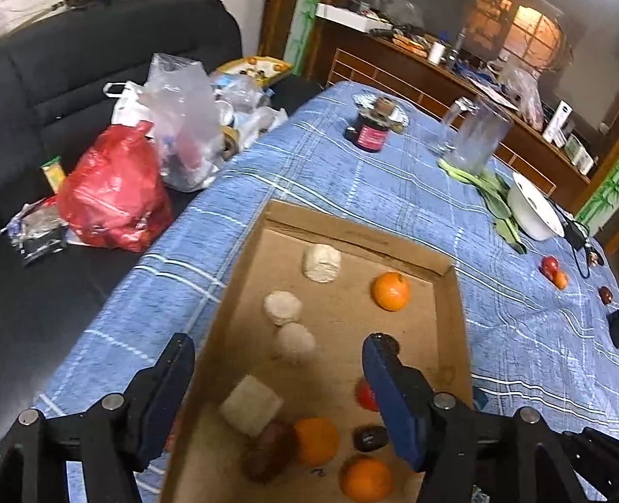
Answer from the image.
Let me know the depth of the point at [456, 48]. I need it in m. It's roughly 0.881 m from the lens.
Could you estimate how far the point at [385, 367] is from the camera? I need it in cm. Close to 9.4 cm.
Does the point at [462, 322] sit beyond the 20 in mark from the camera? No.
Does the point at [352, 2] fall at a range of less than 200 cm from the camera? Yes.
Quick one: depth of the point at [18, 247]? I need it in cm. About 50.8 cm.
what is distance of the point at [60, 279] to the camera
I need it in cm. Close to 51.4 cm.
